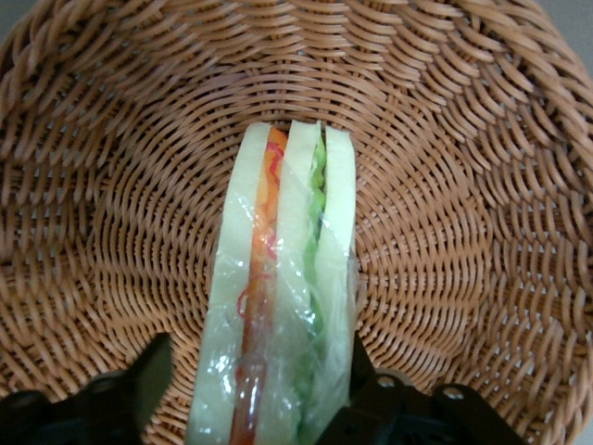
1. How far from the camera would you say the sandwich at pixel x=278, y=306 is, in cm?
approximately 13.3cm
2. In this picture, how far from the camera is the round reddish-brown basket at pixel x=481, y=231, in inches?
approximately 7.3in
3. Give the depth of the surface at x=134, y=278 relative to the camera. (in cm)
approximately 19.9cm
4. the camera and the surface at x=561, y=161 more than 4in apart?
yes
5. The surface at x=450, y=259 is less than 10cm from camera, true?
no
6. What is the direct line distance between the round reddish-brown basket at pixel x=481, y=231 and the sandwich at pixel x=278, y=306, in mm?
approximately 119mm
